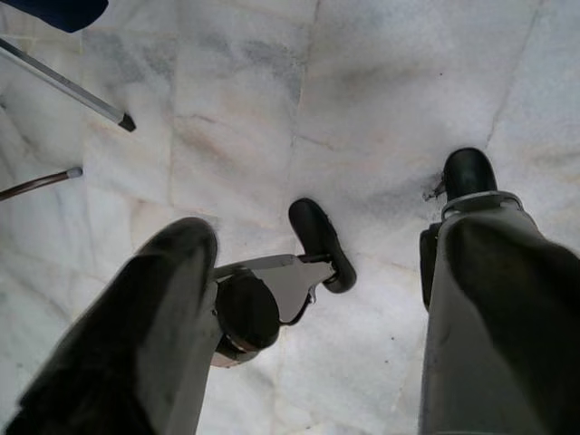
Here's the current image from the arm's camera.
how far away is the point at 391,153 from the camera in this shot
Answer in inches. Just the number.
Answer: 24.0
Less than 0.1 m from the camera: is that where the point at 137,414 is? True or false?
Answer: true
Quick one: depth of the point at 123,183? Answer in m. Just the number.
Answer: 0.861
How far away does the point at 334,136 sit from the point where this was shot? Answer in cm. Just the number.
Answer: 63.8
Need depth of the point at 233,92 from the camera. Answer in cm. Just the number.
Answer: 68.8
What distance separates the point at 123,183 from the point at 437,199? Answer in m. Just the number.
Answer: 0.691
